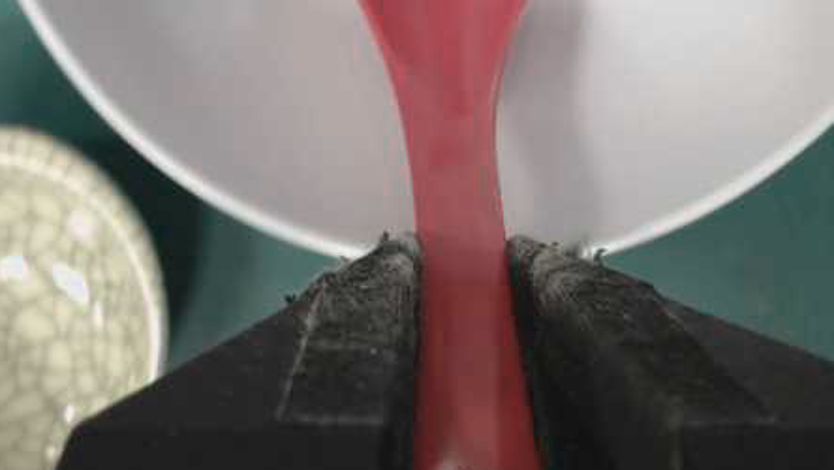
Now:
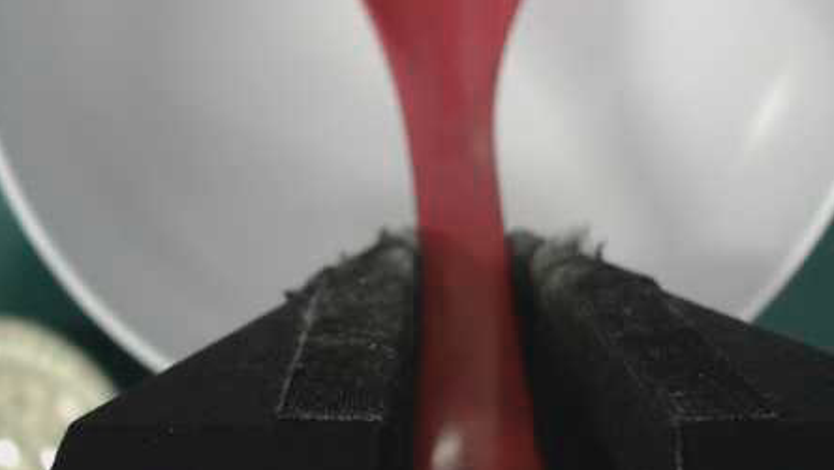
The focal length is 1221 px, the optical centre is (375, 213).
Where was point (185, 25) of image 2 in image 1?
out of view
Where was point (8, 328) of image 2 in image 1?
[18, 139]
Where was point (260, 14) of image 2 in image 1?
out of view
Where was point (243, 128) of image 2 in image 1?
out of view
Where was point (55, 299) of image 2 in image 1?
[68, 111]
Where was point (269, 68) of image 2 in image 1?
out of view
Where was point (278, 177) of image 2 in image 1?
out of view
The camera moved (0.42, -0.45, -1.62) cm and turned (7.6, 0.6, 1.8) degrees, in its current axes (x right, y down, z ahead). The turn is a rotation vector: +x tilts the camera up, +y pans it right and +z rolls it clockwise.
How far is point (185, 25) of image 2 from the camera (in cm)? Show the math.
Match in image 1: out of view, so can't triangulate
Depth ≈ 23.8 cm
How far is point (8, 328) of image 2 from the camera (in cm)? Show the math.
Match in image 1: (18, 139)
Lens distortion: small
Without the rotation = (18, 139) rotated by (-7.6, -0.6, -1.8) degrees = (4, 313)
Parallax in y = 313 − 328 = -15 px
Pixels from centre = 313 − 213 = 100 px
Depth = (focal length × move down − pixels from centre × move ahead) ÷ parallax = (1221 × (-0.45) − 100 × (-1.62)) ÷ (-15) = (-549.45 − (-162)) ÷ (-15) = -387.45 ÷ (-15) = 25.8 cm
